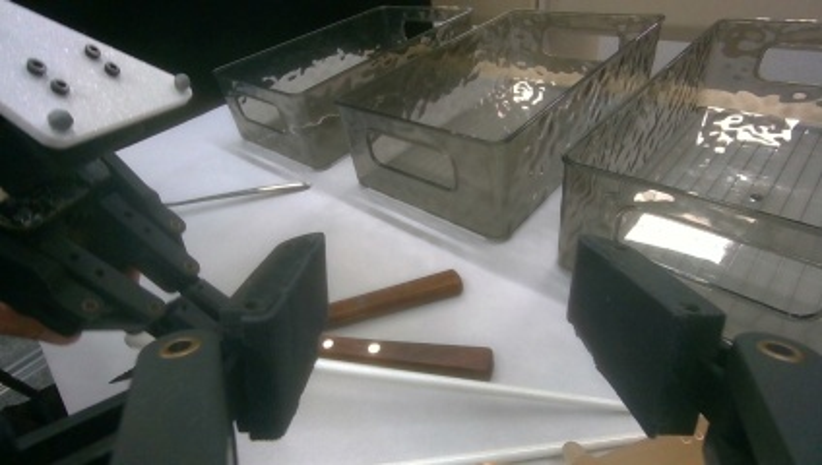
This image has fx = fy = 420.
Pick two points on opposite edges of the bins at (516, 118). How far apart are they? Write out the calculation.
Actual size ≈ 27.5 cm
Edge pixels: (380, 191), (656, 45)
Size in pixels = √((656 − 380)² + (191 − 45)²) = 312 px
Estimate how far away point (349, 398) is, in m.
0.214
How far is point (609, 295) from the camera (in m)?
0.078
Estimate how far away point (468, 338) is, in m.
0.232
